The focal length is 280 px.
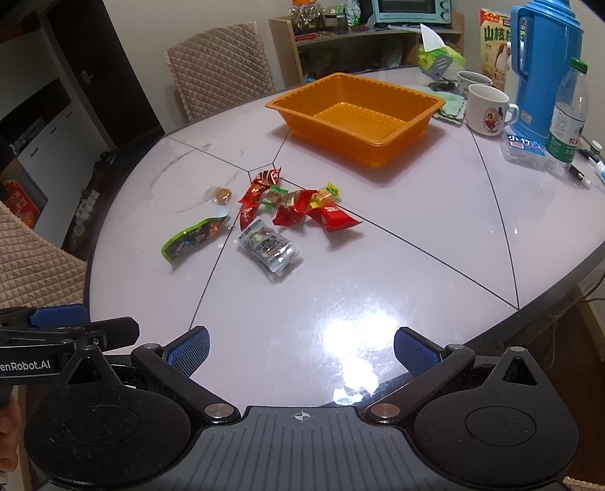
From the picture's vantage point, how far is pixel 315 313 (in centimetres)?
30.3

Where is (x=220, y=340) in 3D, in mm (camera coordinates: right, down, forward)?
(-93, 91, 305)

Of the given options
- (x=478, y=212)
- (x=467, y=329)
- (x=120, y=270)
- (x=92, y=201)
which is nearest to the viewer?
(x=467, y=329)

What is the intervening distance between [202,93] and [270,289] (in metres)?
1.18

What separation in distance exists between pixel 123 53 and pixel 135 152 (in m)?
1.11

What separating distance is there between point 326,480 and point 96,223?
2483mm

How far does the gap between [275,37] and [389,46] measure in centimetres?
58.4

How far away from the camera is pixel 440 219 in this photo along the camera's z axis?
1.121 feet

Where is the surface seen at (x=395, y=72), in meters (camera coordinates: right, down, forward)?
(0.273, -0.553, 0.664)

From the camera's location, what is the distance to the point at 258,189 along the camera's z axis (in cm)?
41.0

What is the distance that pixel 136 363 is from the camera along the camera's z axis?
7.5cm

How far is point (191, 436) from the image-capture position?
0.05m

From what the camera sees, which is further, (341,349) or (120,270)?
(120,270)

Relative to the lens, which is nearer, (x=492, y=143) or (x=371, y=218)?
(x=371, y=218)

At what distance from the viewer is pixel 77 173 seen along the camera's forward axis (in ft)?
6.45

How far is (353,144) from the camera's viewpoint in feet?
1.33

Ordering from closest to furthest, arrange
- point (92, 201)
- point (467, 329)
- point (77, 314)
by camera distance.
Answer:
point (77, 314) < point (467, 329) < point (92, 201)

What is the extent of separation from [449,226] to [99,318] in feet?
1.74

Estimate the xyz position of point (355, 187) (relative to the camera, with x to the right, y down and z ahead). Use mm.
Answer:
(78, -108, 403)

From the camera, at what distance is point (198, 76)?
3.348ft

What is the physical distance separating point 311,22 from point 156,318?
1339mm

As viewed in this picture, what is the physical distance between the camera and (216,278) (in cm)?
35.5

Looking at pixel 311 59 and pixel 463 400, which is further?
pixel 311 59
